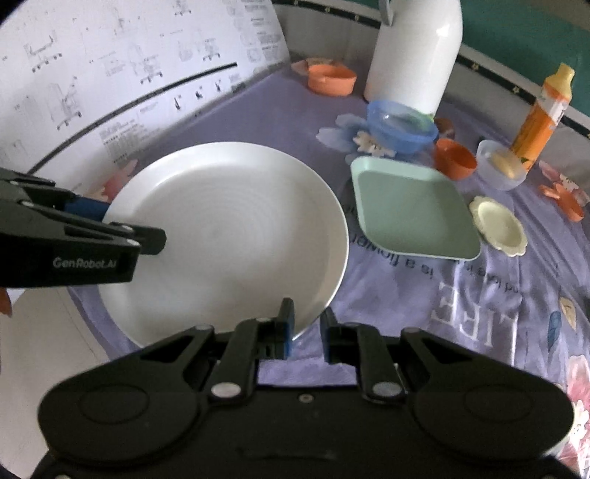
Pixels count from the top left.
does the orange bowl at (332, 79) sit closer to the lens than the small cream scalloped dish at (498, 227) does no
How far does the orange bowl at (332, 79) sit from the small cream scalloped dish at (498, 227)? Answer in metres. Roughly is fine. Close to 0.36m.
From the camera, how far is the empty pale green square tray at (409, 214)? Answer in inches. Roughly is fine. Somewhere near 11in.
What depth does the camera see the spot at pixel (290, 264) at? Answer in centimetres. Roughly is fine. Roughly 18cm from the viewpoint.
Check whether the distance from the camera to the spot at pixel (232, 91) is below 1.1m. yes
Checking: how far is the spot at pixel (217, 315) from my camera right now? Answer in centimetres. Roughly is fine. The depth is 16cm.
